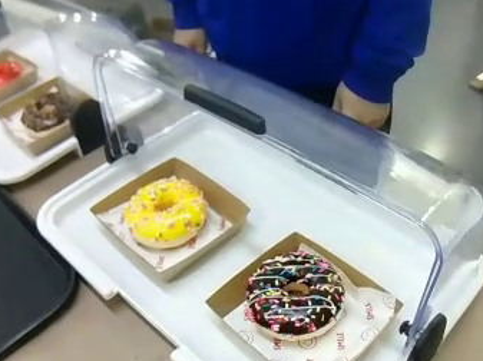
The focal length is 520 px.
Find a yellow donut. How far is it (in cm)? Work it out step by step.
Pixel: (166, 211)
Opposite edges: (131, 231), (202, 196)
Span in the image = √((202 - 131)² + (231 - 196)²) = 79 px
Actual span ≈ 8.8 cm
Depth = focal length × actual span / span in the image = 520 × 8.8 / 79 = 57.9 cm
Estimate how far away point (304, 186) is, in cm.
63.4
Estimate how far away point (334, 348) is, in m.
0.47
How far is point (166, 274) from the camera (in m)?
0.54
